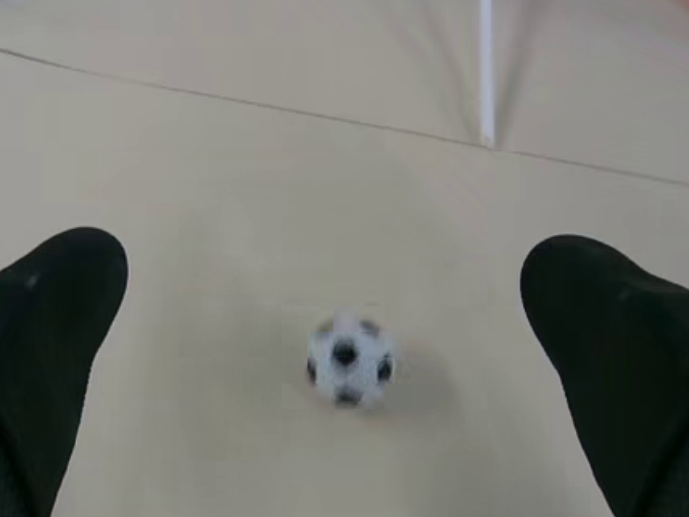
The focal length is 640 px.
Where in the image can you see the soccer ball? (350, 363)
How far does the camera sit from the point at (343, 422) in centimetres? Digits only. 16.3
